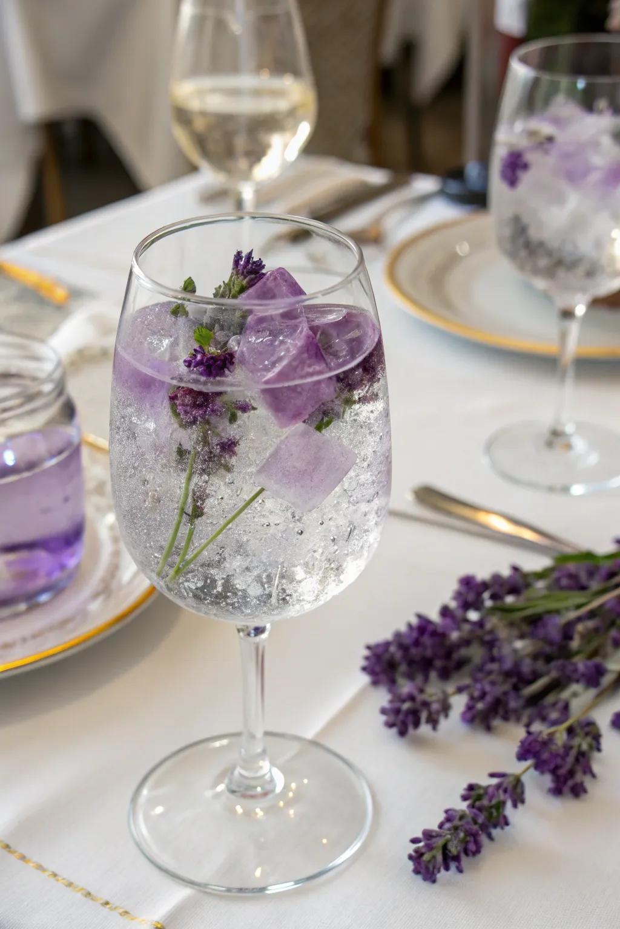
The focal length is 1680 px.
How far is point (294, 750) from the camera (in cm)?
53.5
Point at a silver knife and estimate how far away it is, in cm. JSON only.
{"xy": [491, 519], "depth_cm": 63.6}
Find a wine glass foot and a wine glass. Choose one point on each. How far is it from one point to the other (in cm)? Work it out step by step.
Wine glass foot: pixel (250, 827), depth ≈ 50.5 cm
Wine glass: pixel (249, 511), depth ≈ 44.6 cm
Difference in the image plane ≈ 9.7 cm
Depth difference = 50.5 - 44.6 = 5.9 cm
Total distance = sqrt(difference in the image plane^2 + depth difference^2) = sqrt(9.7^2 + 5.9^2) = 11.4 cm
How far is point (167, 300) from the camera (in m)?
0.443
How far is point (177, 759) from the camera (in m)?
0.526
